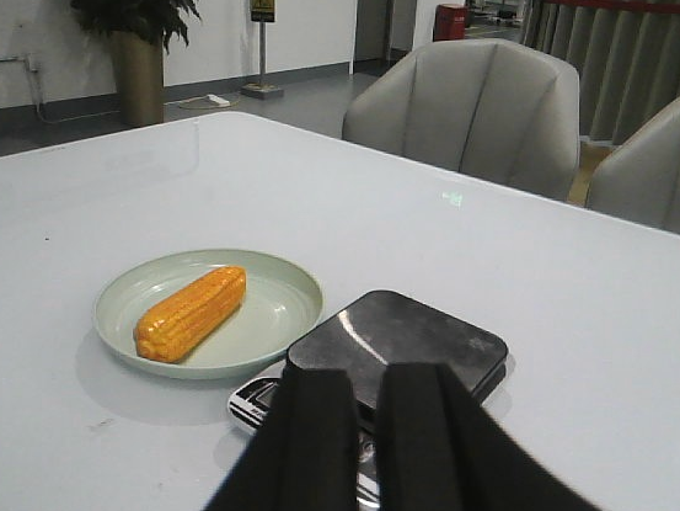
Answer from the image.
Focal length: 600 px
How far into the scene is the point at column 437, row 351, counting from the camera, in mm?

Estimated at 474 mm.

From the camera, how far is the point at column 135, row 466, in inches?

It's 16.2 in away.

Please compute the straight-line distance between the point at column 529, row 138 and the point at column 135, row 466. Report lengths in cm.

They're about 94.5 cm apart.

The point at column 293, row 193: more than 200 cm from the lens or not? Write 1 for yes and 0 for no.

0

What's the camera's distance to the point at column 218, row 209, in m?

That's 0.788 m.

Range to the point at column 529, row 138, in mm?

Approximately 1132 mm.

